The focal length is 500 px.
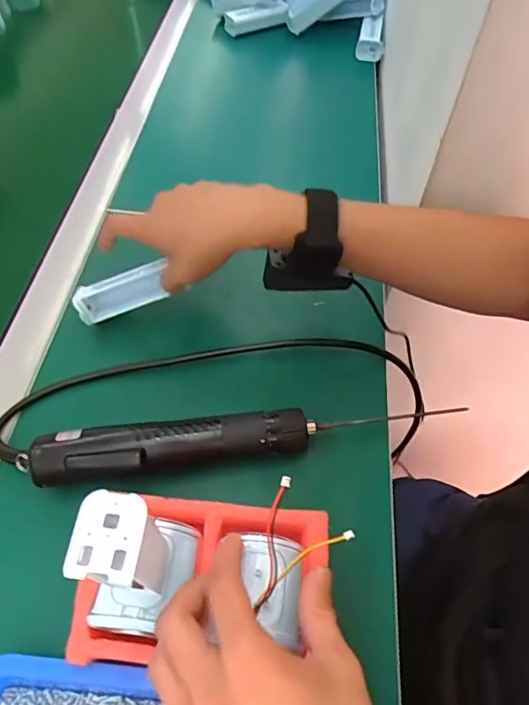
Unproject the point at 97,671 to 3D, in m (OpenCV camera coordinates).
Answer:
(-0.094, 0.179, 0.279)

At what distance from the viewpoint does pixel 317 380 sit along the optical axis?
0.431 metres

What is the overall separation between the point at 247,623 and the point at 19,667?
6.13 inches

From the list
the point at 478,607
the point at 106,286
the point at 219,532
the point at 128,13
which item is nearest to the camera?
the point at 219,532

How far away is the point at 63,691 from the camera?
28.8 centimetres

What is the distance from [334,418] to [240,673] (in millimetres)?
255

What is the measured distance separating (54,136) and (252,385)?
193.5 centimetres

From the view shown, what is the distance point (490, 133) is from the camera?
386mm

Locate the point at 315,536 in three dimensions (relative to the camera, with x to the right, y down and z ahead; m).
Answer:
(0.032, 0.115, 0.312)

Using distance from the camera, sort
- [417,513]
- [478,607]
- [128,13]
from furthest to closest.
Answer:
1. [128,13]
2. [417,513]
3. [478,607]

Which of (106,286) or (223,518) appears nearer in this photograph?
(223,518)

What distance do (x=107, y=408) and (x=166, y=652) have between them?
219 millimetres

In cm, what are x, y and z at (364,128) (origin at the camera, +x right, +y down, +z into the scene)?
(18.4, -41.1, 91.1)

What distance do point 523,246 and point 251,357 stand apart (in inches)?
8.68

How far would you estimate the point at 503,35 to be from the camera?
315 mm

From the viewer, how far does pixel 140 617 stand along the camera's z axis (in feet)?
0.854

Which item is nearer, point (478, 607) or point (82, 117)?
point (478, 607)

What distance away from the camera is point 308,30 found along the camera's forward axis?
0.832 metres

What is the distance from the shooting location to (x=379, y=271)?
0.367 metres

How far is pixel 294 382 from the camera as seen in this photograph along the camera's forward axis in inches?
16.96

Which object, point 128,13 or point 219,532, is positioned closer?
point 219,532

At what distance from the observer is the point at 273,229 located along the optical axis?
0.343 metres

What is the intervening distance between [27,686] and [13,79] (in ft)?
6.735
